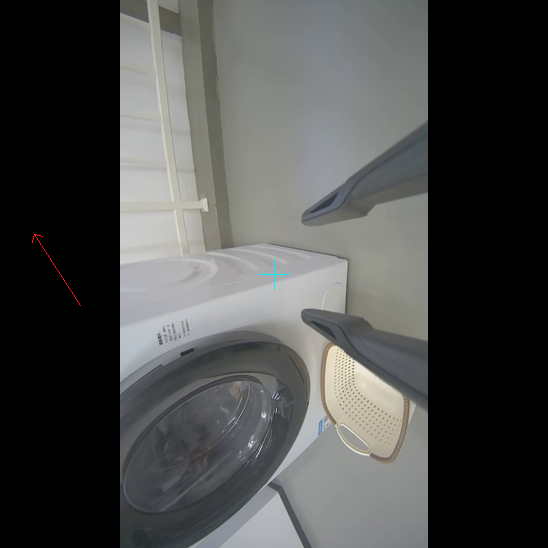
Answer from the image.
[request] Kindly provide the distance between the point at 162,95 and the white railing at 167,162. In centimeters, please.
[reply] About 28.2 cm
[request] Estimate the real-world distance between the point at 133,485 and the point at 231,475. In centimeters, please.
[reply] About 23.2 cm
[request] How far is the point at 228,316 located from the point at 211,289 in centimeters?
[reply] About 5.9 cm
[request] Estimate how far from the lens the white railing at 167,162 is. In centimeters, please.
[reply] About 93.3 cm
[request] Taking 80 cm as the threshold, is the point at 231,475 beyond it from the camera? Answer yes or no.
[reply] No
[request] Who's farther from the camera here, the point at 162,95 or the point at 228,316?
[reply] The point at 162,95
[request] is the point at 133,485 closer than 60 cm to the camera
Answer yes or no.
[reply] Yes
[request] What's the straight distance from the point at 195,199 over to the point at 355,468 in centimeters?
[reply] About 136.9 cm
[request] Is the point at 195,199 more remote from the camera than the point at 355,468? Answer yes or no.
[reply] Yes
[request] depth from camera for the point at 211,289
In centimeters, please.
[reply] About 37.5 cm
